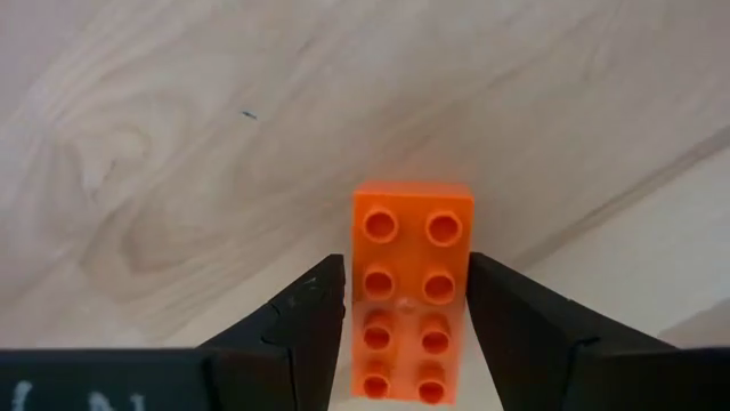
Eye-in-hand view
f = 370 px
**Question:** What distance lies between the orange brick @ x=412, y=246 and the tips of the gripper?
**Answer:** About 1.5 cm straight-line.

